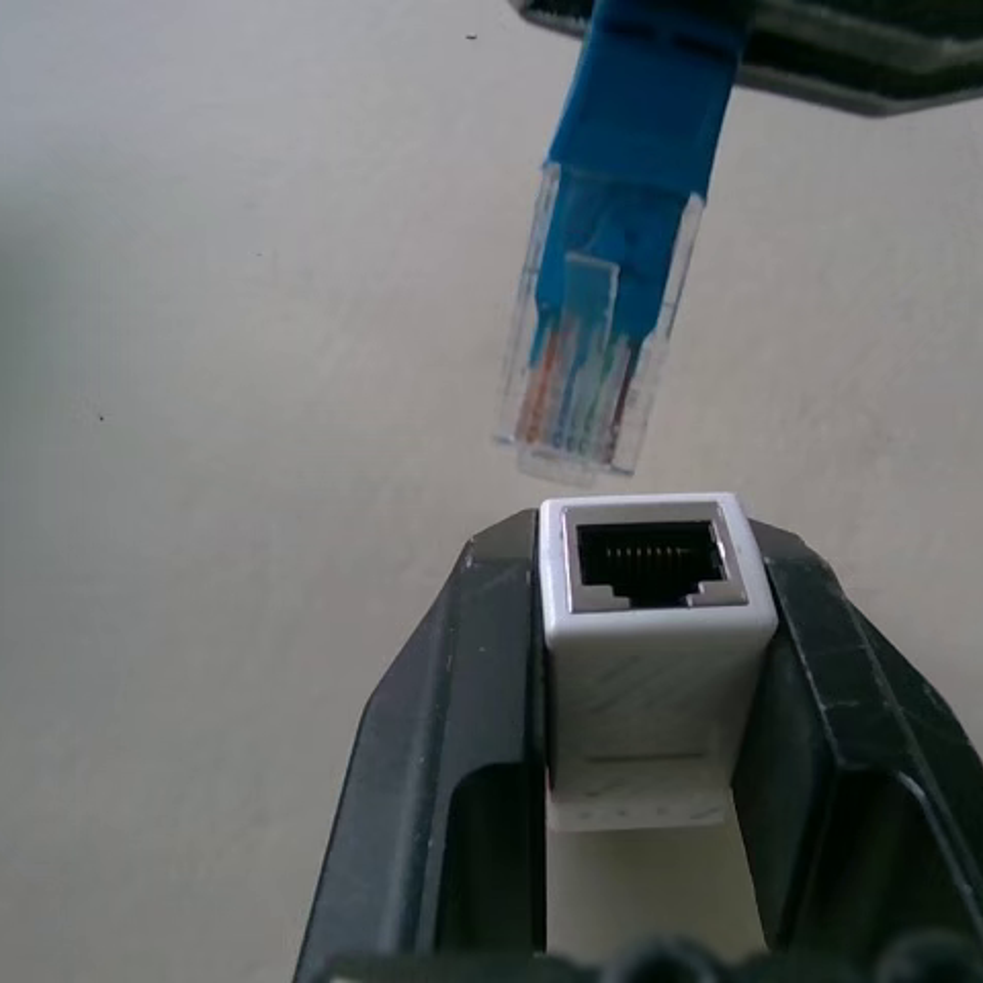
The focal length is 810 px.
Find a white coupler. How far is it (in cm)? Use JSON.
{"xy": [648, 617], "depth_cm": 7.0}
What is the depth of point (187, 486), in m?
0.11
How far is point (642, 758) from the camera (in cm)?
7.9
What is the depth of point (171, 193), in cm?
14.4
